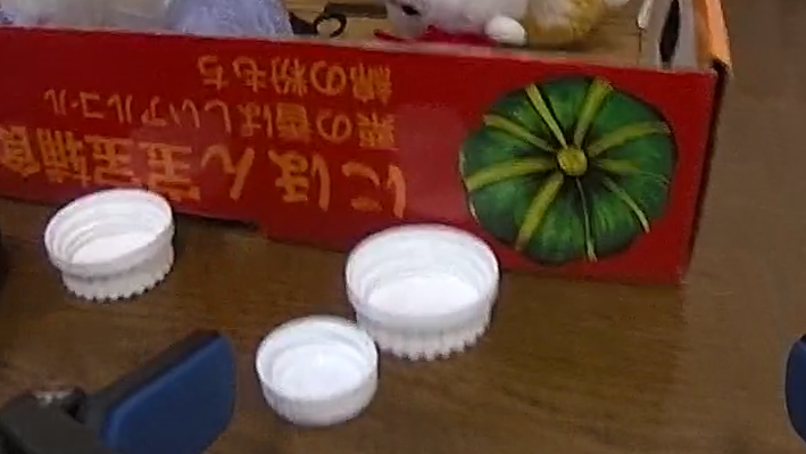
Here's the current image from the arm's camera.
direction to move the box located at (x=571, y=163) to reach the white bottle cap located at (x=420, y=286), left or right: left
The answer for where the white bottle cap located at (x=420, y=286) is vertically in the image relative to the box located at (x=571, y=163) is down.
